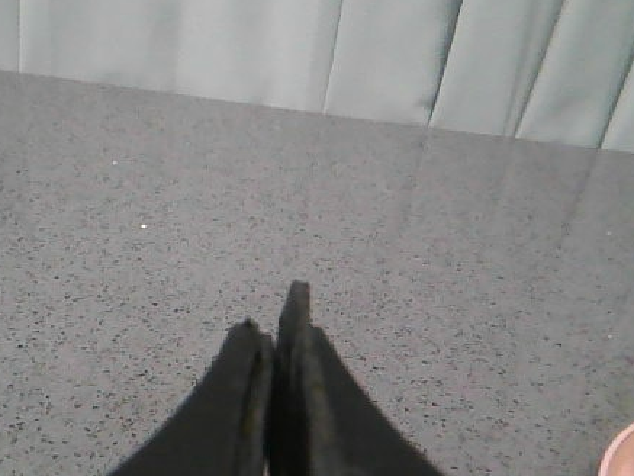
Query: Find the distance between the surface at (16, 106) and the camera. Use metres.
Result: 0.646 m, roughly.
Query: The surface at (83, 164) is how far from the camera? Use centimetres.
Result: Depth: 56.9 cm.
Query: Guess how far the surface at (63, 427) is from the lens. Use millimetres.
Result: The surface at (63, 427) sits about 337 mm away.
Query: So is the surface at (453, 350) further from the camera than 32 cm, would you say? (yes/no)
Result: yes
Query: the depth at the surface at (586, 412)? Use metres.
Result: About 0.411 m from the camera.
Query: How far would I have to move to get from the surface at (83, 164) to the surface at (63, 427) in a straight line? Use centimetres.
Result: It's about 28.4 cm.
